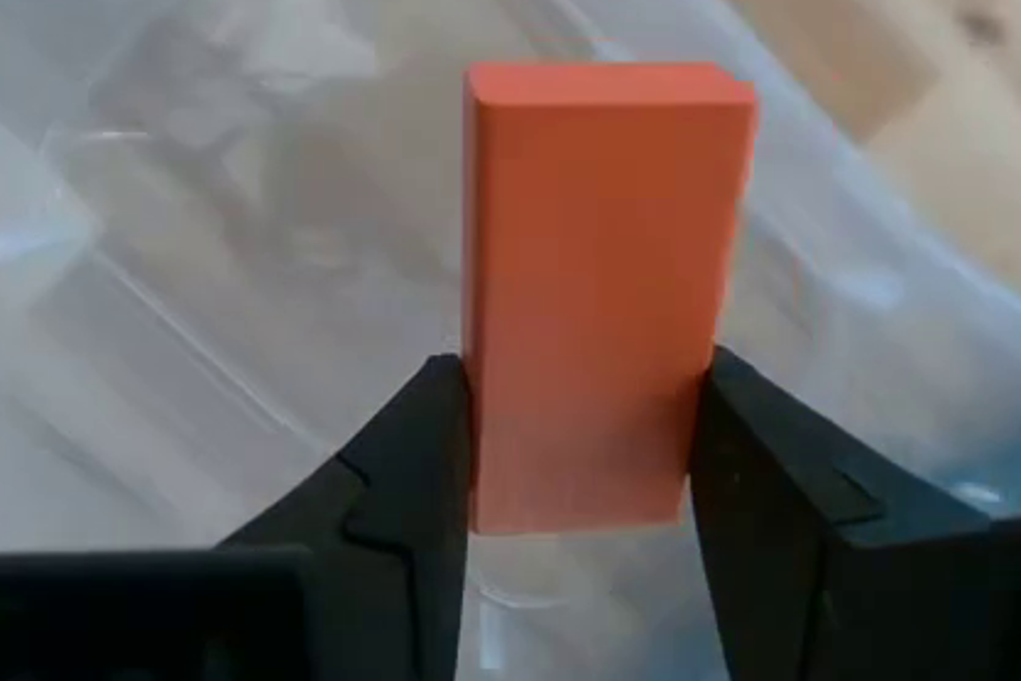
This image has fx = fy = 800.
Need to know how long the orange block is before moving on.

About 2.3 inches

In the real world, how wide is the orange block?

About 1.2 inches

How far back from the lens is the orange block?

About 3.3 inches

